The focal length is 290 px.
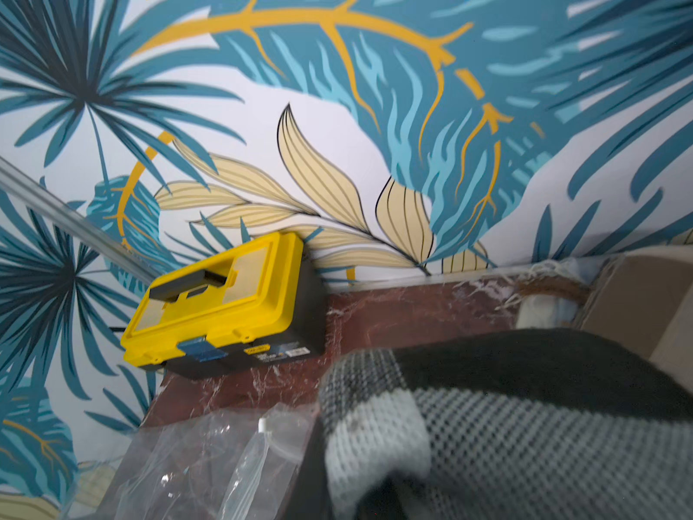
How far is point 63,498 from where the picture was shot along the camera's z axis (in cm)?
56.7

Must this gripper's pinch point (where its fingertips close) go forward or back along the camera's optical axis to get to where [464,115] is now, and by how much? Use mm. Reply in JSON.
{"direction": "forward", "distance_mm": 242}

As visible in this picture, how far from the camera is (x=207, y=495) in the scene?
1.567 feet

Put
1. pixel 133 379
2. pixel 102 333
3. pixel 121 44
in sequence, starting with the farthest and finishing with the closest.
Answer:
pixel 133 379 → pixel 102 333 → pixel 121 44

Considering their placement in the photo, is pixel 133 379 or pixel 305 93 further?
pixel 133 379

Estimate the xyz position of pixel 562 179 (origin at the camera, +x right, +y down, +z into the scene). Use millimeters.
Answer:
(274, -95, 375)

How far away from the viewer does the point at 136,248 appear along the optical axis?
0.685 m

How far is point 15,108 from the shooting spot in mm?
443

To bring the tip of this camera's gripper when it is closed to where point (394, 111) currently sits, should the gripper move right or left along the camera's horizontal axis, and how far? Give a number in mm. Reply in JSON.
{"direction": "right", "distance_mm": 59}

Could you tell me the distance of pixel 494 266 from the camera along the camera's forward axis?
1.664ft

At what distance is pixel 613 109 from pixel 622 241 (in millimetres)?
203

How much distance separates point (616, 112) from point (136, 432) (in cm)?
92.4

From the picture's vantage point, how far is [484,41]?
28.5cm

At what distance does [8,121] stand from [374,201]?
61.4 centimetres

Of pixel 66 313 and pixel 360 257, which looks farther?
pixel 66 313

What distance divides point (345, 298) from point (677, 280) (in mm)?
445

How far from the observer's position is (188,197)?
20.53 inches

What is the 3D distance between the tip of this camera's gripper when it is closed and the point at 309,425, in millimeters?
415

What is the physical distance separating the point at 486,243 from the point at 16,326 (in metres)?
0.859

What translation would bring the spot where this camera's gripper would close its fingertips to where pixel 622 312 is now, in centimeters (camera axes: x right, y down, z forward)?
(28.3, 0.0, 20.9)

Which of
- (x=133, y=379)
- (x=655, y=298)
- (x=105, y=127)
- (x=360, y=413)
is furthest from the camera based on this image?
(x=133, y=379)

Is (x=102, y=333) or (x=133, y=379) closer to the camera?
(x=102, y=333)

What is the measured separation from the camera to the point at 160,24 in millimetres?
323

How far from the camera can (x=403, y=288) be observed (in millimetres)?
543

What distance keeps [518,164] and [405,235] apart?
7.37 inches

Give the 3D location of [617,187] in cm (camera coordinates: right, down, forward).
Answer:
(33.7, -8.4, 36.9)

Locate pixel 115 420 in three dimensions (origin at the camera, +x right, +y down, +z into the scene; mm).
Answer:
(-529, 342, 660)
